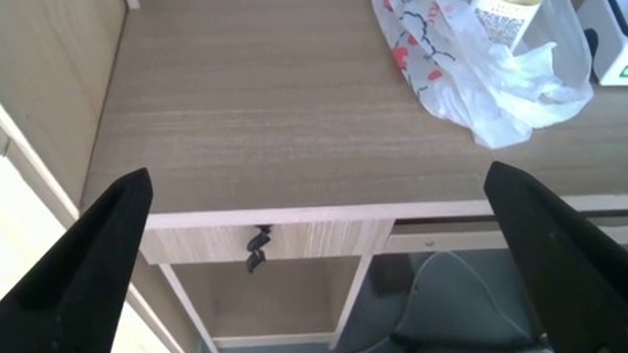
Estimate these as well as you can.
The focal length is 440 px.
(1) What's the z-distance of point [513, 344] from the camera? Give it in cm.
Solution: 105.1
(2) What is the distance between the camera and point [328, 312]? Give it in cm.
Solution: 95.6
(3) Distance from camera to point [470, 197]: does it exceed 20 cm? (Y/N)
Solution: Y.
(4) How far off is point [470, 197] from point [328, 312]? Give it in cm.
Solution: 60.1
